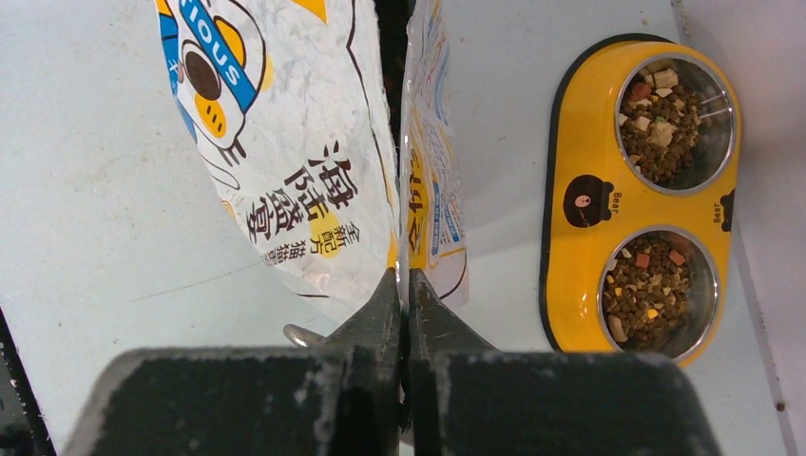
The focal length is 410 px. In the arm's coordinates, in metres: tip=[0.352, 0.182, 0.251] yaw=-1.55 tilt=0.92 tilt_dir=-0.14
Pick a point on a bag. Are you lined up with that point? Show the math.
Bag: pixel (304, 142)
Spot straight below the gripper: (358, 253)
Error right in the image: about -0.035 m
Error up in the image: about 0.053 m
Image right, in the arm's axes = (cos(yaw), sin(yaw)) = (cos(-1.55), sin(-1.55)) = (0.021, -1.000)
Image up, in the arm's axes = (-sin(yaw), cos(yaw)) = (1.000, 0.021)
Move = error right * image right + error up * image up = -0.035 * (0.021, -1.000) + 0.053 * (1.000, 0.021) = (0.052, 0.036) m
Goal = tip + move = (0.352, 0.182) + (0.052, 0.036) = (0.404, 0.218) m
Length of the move = sqrt(0.052^2 + 0.036^2) = 0.063 m
Lined up (within 0.02 m)? 0.063 >= 0.02, so no
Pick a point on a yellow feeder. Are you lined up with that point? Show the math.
Yellow feeder: pixel (575, 275)
Spot straight below the gripper: (358, 253)
Error right in the image: about 0.209 m
Error up in the image: about -0.025 m
Image right, in the arm's axes = (cos(yaw), sin(yaw)) = (cos(-1.55), sin(-1.55)) = (0.021, -1.000)
Image up, in the arm's axes = (-sin(yaw), cos(yaw)) = (1.000, 0.021)
Move = error right * image right + error up * image up = 0.209 * (0.021, -1.000) + (-0.025) * (1.000, 0.021) = (-0.021, -0.210) m
Goal = tip + move = (0.352, 0.182) + (-0.021, -0.210) = (0.331, -0.028) m
Length of the move = sqrt((-0.021)^2 + (-0.210)^2) = 0.211 m
Lined up (within 0.02 m)? 0.211 >= 0.02, so no
